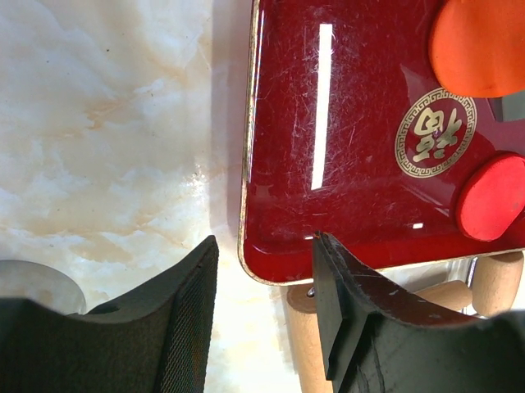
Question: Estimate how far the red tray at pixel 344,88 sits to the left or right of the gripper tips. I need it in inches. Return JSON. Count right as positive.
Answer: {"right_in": 1.5}

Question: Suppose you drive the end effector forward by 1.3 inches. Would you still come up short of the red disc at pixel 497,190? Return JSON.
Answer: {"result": true}

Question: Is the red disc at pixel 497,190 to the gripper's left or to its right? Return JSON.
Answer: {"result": "right"}

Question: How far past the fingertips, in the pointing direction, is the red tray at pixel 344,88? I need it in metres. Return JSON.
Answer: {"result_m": 0.074}

